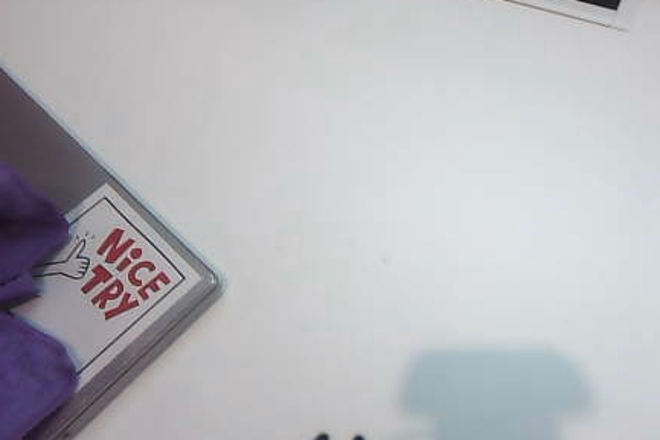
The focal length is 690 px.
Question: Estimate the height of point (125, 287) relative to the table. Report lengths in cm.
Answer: 2.0

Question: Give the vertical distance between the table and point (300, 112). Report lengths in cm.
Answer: 0.0

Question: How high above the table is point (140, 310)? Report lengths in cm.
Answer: 2.0

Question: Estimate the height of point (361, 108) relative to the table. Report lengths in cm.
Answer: 0.0

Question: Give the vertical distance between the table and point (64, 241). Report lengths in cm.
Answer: 2.1

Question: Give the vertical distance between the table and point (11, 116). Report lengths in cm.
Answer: 2.1

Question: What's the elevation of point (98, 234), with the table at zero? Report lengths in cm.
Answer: 2.0

